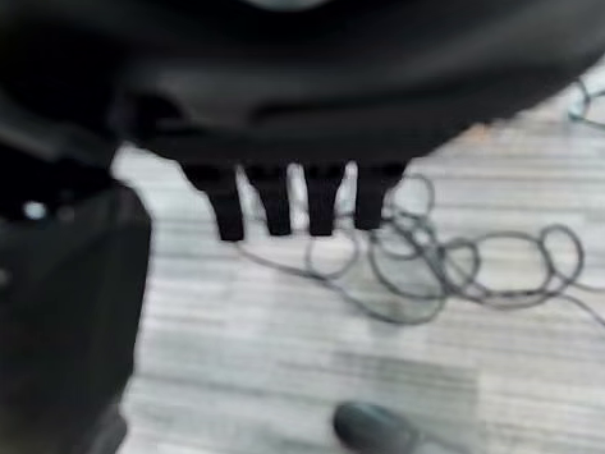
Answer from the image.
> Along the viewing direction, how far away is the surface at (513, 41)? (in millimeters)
about 47 mm
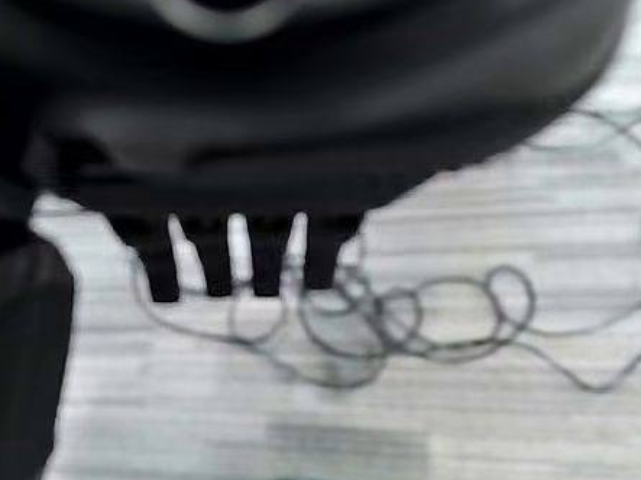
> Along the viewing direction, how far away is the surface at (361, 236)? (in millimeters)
about 659 mm
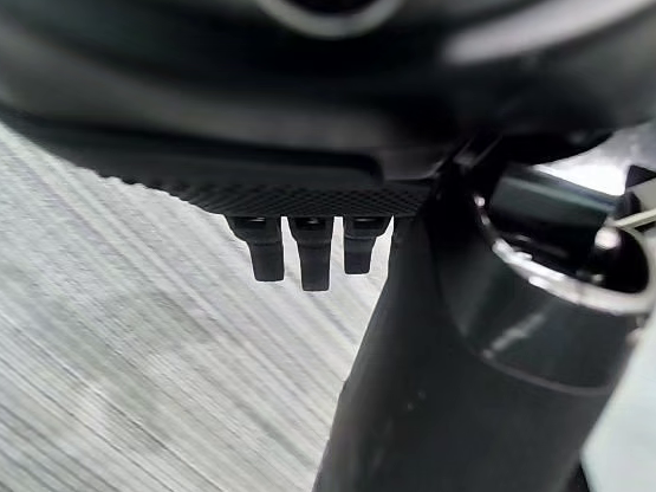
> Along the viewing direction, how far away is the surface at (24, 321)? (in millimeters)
about 306 mm
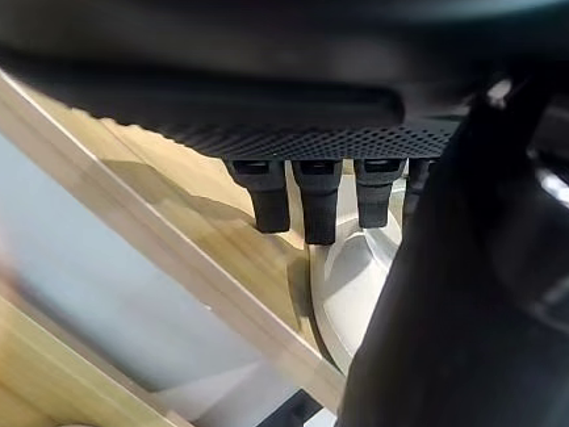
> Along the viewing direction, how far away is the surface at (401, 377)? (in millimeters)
about 67 mm
